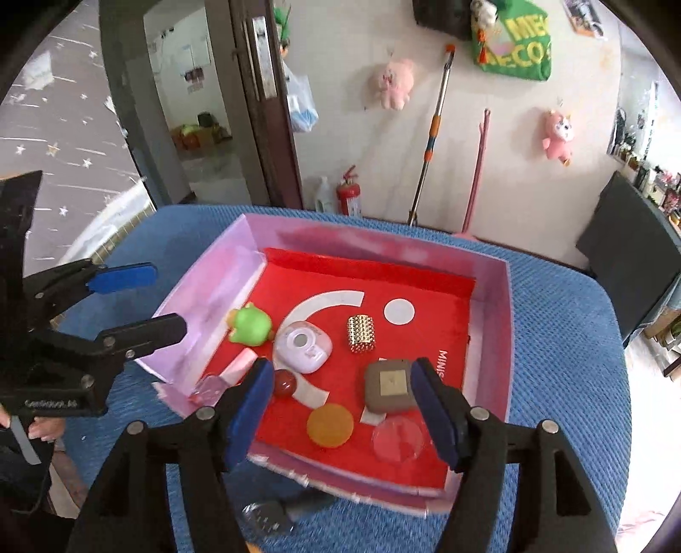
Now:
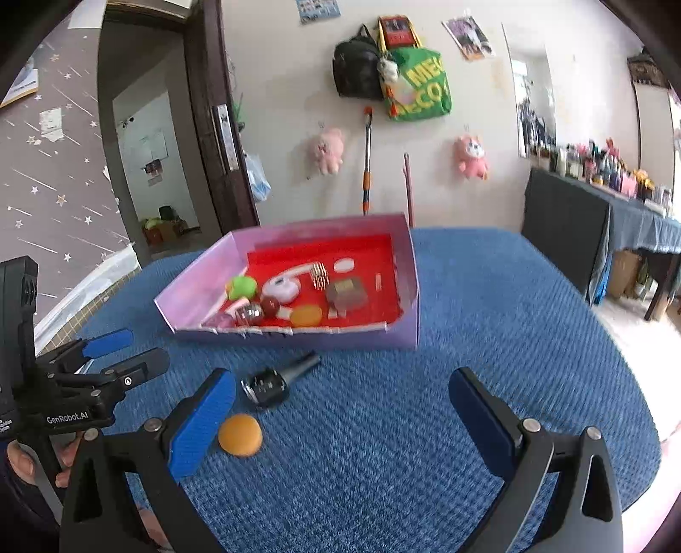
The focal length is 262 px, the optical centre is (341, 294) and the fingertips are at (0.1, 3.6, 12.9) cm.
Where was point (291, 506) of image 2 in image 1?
out of view
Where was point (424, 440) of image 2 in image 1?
out of view
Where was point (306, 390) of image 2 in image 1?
[315, 524]
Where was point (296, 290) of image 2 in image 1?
[323, 359]
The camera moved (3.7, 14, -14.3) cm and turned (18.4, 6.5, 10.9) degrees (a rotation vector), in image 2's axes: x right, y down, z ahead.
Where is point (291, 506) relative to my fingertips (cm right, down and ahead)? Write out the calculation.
Same point in image 1: out of view, so can't triangulate
Estimated depth ≈ 13.5 cm
Right of the camera ≈ -3.5 cm
Down from the camera ≈ 14.7 cm
From the fingertips = (right, down, depth) - fingertips = (-3.5, 14.7, 13.5) - (0.1, 3.6, 12.9) = (-3.6, 11.1, 0.6) cm
Would closing now pinch that exact spot? no
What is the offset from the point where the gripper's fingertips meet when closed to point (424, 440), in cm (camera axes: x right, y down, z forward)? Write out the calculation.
Same point in image 1: out of view, so can't triangulate
Estimated depth ≈ 16.7 cm
Right of the camera ≈ 6.3 cm
Down from the camera ≈ 10.9 cm
From the fingertips = (right, down, depth) - fingertips = (6.3, 10.9, 16.7) - (0.1, 3.6, 12.9) = (6.2, 7.3, 3.8) cm
Would closing now pinch that exact spot? no
